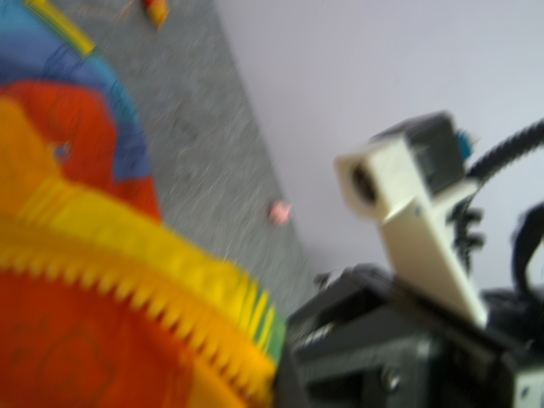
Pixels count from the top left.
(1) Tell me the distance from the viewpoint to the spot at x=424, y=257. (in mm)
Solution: 113 mm.
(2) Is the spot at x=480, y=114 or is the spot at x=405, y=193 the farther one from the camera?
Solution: The spot at x=480, y=114.
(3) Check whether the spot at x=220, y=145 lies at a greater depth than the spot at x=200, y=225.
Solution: Yes.
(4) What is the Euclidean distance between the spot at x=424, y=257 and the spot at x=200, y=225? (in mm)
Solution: 291 mm.
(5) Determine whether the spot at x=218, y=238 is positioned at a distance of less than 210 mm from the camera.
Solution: No.
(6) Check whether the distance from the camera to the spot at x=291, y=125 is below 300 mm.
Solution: No.
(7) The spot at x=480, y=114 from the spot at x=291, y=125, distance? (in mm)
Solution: 334 mm.
